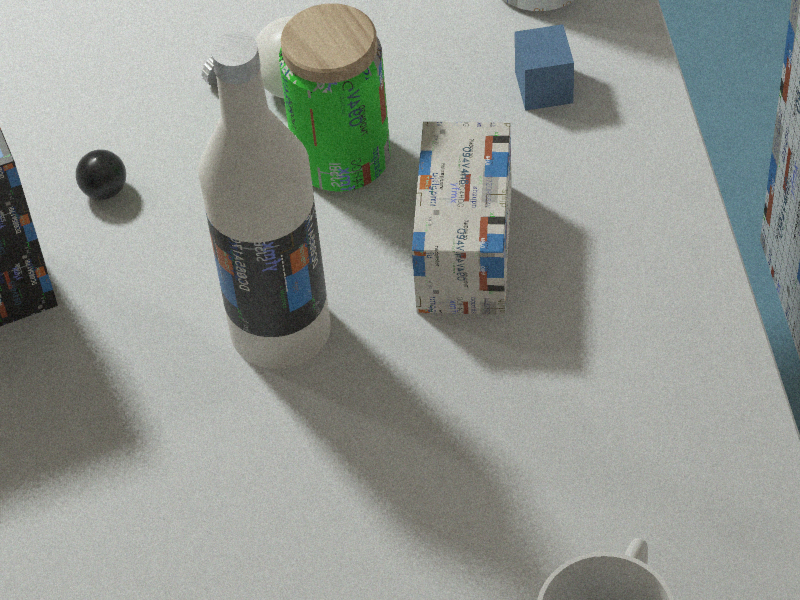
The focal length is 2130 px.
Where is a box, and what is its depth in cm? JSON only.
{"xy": [462, 218], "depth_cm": 155.7}
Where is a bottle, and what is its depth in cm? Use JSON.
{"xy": [262, 219], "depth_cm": 144.0}
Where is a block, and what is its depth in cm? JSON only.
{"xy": [544, 67], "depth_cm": 168.3}
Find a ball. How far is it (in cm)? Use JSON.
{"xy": [100, 174], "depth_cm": 165.6}
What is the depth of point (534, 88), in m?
1.701
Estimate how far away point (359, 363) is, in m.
1.577
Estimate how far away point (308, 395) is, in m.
1.562
